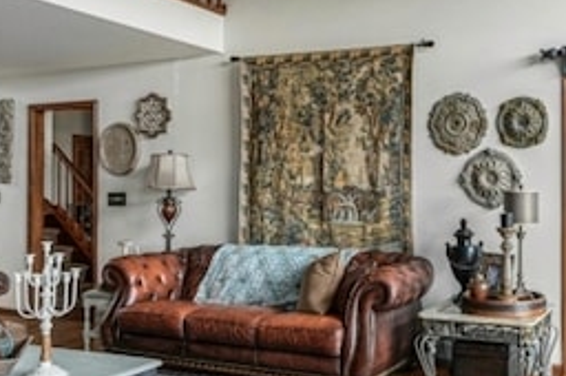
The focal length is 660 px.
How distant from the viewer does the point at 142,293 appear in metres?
4.93

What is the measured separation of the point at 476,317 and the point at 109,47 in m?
3.65

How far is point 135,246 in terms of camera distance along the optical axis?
6.28 meters

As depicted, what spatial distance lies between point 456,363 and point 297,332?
1.00 meters

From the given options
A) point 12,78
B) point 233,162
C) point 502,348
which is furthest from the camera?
point 12,78

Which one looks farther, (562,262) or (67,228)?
(67,228)

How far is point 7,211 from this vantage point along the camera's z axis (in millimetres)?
7175

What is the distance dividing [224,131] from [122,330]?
189cm

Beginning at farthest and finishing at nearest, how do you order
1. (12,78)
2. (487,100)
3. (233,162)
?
(12,78)
(233,162)
(487,100)

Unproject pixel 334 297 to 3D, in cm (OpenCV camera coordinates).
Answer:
(36, 71, 428)

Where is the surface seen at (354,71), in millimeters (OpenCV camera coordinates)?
(577, -895, 5071)

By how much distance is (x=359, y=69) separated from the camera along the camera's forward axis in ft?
16.6

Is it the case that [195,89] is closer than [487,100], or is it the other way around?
[487,100]

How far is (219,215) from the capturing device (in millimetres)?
5833

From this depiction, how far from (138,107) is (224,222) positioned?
1.39 m

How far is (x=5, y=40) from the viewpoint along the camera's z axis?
18.0ft

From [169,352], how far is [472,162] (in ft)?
8.02

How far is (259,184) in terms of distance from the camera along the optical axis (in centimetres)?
552

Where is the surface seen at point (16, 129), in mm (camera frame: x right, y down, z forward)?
(-2562, -578, 7190)

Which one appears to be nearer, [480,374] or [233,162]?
[480,374]

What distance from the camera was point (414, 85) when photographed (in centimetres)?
482

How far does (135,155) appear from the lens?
632cm

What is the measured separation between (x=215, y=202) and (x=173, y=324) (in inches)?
61.6
